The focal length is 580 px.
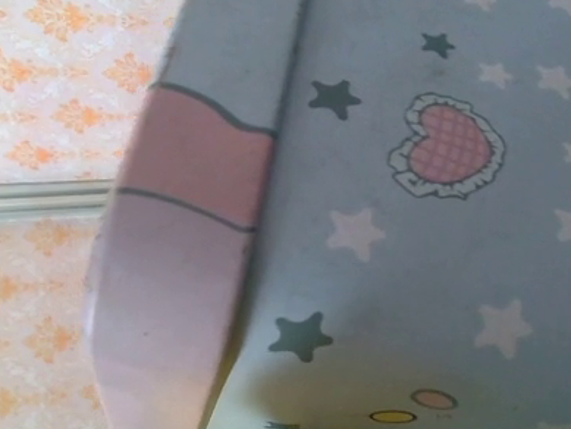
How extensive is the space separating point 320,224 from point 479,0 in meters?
0.05

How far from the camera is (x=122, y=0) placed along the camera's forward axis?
0.55 meters

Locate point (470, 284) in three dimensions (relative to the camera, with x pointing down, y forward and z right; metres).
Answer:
(0.009, 0.068, 0.023)

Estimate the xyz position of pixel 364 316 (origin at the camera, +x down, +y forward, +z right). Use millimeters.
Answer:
(12, 67, 9)

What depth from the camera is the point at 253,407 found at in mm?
79

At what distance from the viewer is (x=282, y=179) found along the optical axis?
0.222 ft

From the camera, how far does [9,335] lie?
27.33 inches

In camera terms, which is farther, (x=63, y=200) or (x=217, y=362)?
(x=63, y=200)

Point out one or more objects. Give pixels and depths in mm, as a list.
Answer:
- tin (473,197): 72 mm

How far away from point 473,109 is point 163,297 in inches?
1.90

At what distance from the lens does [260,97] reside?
70 mm

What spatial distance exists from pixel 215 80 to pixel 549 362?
0.06 metres

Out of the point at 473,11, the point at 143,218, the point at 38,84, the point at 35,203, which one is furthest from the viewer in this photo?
the point at 35,203

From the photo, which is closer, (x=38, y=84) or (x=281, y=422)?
(x=281, y=422)

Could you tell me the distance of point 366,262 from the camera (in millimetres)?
67

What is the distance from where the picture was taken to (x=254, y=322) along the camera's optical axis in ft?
0.22

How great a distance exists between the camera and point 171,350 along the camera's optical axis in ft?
0.22

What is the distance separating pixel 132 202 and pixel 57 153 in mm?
719
